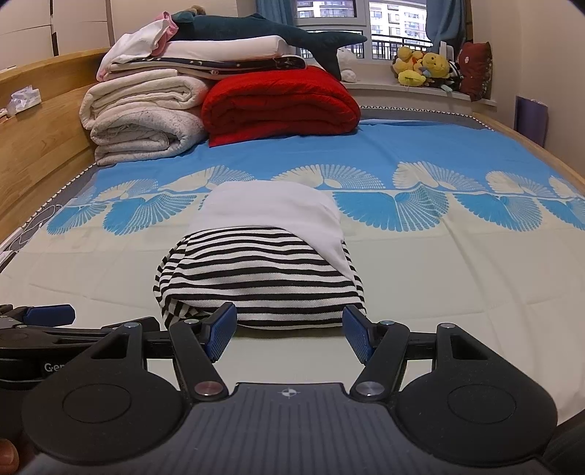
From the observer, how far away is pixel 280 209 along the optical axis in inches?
15.54

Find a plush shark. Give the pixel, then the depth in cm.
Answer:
(263, 31), 84.8 cm

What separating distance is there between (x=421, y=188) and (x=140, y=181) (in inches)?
31.63

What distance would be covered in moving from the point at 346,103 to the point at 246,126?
37.0 cm

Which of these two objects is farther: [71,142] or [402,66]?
[402,66]

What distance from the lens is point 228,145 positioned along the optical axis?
939 mm

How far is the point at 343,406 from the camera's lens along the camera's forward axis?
0.051m

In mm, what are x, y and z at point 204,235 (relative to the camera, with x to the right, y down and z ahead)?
(-117, -13, 359)

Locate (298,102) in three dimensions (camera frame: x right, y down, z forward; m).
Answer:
(0.025, -0.487, 0.847)

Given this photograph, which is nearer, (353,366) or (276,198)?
(353,366)

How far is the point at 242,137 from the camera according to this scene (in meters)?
0.942

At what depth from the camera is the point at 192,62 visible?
0.830 meters

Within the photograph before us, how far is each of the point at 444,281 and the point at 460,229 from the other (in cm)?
16.0

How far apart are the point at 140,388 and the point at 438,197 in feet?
2.059

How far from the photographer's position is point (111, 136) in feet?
3.001

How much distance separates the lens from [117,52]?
78.5 centimetres

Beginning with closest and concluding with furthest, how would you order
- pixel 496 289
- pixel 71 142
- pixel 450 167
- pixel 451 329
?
pixel 451 329 < pixel 496 289 < pixel 450 167 < pixel 71 142

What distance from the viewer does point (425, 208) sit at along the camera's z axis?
1.683 feet
